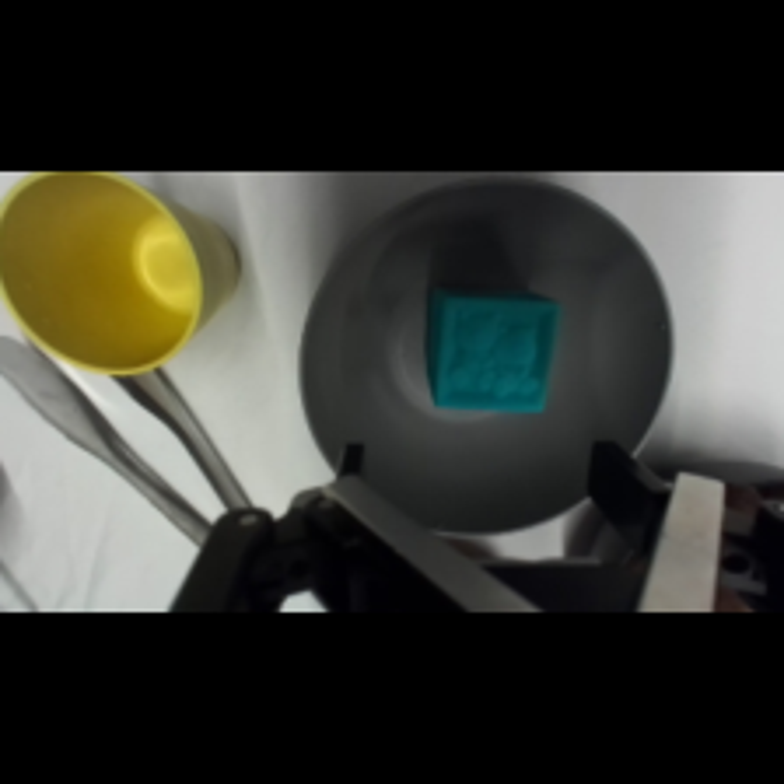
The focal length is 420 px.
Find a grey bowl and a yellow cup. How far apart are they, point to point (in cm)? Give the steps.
Grey bowl: pixel (362, 348), depth: about 23.2 cm
Yellow cup: pixel (103, 274), depth: about 21.2 cm
Offset in the image plane: about 13.3 cm
Depth offset = 23.2 - 21.2 = 2.0 cm
Total distance = sqrt(offset in the image plane^2 + depth offset^2) = sqrt(13.3^2 + 2.0^2) = 13.4 cm
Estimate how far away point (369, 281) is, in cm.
21.4
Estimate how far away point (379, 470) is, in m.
0.237
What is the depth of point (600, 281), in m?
0.207
